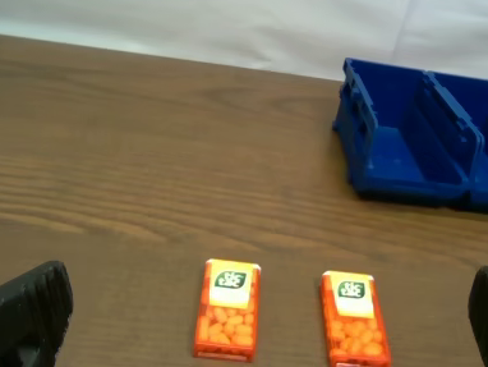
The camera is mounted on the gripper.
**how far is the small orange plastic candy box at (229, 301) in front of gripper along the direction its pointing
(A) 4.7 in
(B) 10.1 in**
A

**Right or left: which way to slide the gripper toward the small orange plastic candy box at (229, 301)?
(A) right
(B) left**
B

